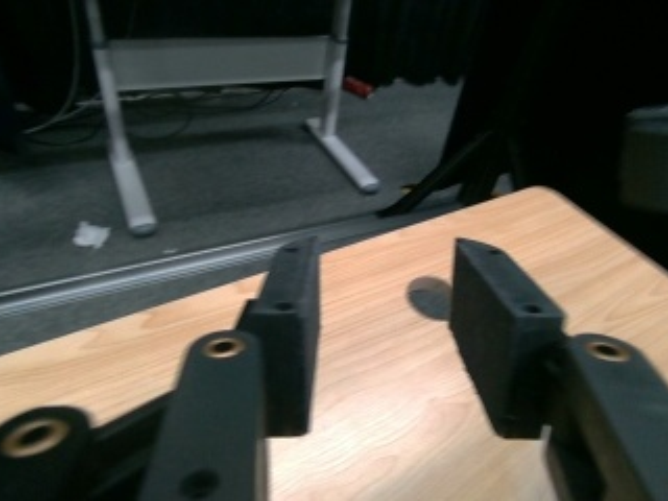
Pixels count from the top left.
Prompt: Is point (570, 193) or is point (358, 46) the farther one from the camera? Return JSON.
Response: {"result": "point (358, 46)"}

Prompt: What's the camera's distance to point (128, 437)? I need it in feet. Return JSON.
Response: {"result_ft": 0.2}

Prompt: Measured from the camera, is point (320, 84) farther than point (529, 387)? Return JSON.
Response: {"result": true}

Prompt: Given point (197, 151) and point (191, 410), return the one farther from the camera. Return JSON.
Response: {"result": "point (197, 151)"}

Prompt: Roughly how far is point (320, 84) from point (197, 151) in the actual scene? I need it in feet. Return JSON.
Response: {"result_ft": 2.4}

